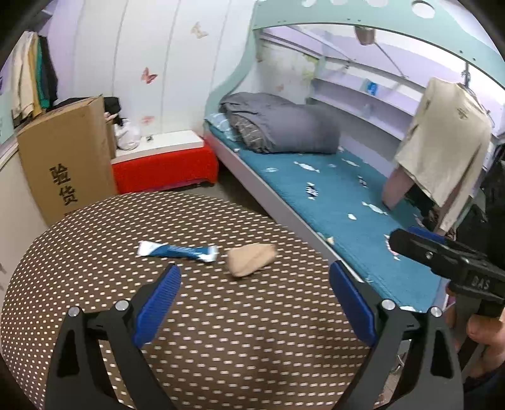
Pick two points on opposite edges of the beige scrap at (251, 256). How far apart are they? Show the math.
Physical size ≈ 3.4 cm
Endpoints: (249, 244), (255, 271)
Size in pixels = sqrt((255 - 249)^2 + (271 - 244)^2) = 28 px
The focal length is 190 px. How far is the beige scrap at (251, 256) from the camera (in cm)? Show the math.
Depth = focal length * physical size / size in pixels = 190 * 3.4 / 28 = 23.1 cm
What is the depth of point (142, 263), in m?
0.21
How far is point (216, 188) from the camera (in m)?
1.57
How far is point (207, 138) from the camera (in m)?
1.53
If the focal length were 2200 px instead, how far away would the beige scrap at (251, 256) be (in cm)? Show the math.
Depth = focal length * physical size / size in pixels = 2200 * 3.4 / 28 = 267.1 cm
